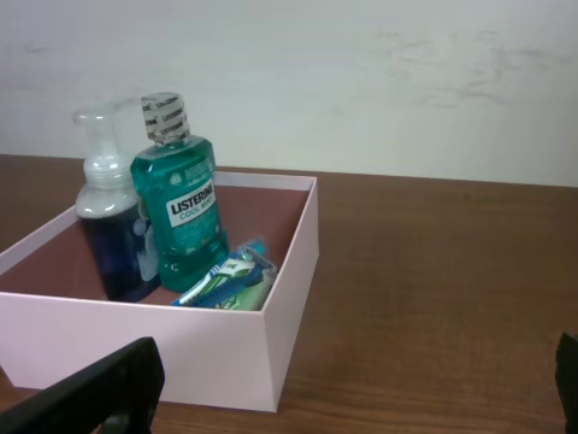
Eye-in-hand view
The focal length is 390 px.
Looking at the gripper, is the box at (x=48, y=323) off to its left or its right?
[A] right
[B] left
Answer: B
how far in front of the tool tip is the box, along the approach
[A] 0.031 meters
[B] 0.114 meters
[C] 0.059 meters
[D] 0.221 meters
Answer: B
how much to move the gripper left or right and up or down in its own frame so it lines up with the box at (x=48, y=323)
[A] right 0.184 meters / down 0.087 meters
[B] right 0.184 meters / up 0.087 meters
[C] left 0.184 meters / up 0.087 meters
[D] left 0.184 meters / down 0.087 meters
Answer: D
